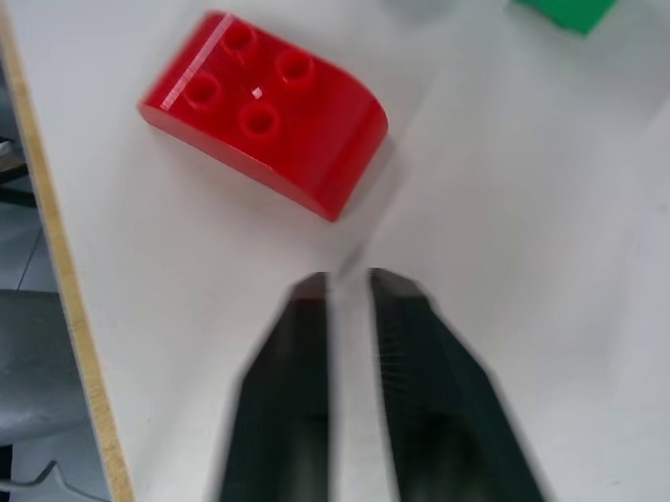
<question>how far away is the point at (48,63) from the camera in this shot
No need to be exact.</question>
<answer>Around 126mm</answer>
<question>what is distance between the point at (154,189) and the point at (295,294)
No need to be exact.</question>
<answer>Around 60mm</answer>
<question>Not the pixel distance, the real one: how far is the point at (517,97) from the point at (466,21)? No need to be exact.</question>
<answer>Around 29mm</answer>
